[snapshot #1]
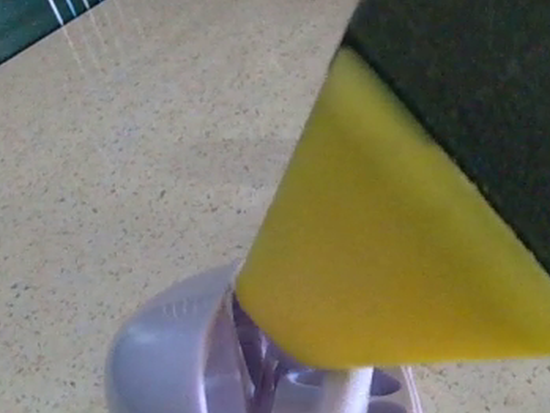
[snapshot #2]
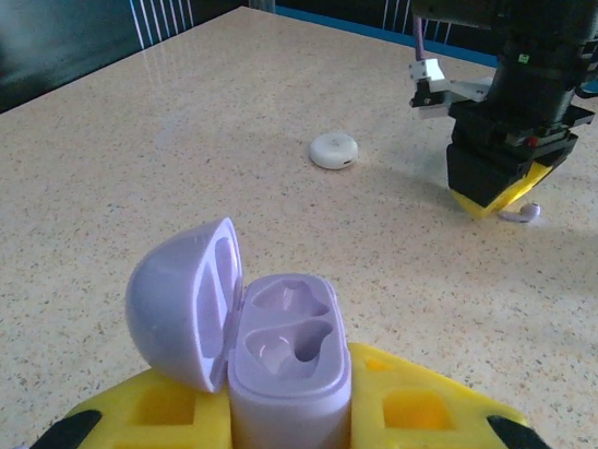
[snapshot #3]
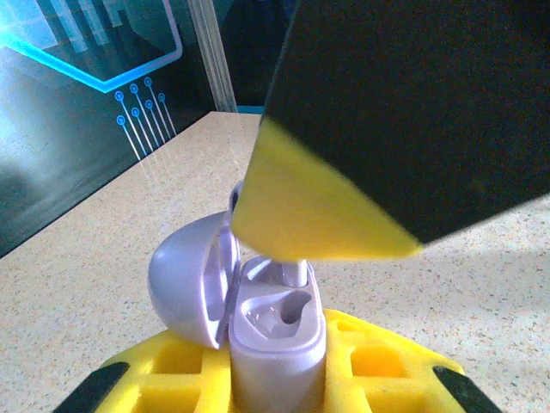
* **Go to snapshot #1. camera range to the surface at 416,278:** 6 cm
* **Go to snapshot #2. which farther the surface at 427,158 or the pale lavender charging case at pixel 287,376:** The surface at 427,158
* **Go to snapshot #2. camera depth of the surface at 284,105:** 53 cm
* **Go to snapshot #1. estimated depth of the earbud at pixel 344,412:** 8 cm
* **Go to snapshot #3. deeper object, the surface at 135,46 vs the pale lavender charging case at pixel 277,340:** The surface at 135,46
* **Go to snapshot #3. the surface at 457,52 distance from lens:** 4 cm
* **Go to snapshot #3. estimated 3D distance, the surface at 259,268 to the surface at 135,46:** 67 cm
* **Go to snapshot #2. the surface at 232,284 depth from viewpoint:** 9 cm
